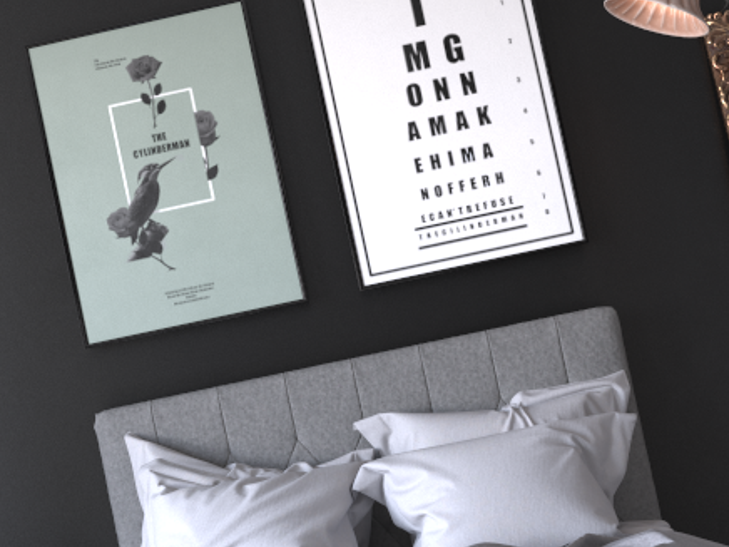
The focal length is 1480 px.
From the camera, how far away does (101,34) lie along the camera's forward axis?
511 cm

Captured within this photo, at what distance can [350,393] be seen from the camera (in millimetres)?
4948

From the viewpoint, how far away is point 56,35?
5158 mm

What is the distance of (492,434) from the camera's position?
15.5 ft

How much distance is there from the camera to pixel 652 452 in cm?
511

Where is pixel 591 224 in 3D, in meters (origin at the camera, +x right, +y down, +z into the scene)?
(0.77, -0.17, 5.15)

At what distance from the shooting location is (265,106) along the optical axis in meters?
5.10

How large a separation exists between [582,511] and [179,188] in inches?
69.9

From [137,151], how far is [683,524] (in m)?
2.26

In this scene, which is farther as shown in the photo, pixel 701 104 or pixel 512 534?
pixel 701 104

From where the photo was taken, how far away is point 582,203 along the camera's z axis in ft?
16.9

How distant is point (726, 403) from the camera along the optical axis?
202 inches

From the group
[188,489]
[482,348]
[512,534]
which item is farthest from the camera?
[482,348]

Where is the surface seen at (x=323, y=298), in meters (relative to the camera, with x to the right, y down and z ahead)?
(-0.14, 0.09, 5.13)

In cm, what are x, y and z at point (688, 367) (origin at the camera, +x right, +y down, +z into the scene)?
(110, 32, 513)

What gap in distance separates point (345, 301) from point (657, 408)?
3.69 ft

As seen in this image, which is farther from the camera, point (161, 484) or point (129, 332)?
point (129, 332)

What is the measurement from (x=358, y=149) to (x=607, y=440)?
1.31 metres

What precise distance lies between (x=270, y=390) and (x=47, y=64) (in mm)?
1374

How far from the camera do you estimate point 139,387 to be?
5109mm

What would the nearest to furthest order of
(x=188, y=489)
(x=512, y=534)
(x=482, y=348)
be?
(x=512, y=534)
(x=188, y=489)
(x=482, y=348)

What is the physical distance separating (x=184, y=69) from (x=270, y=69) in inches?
11.7
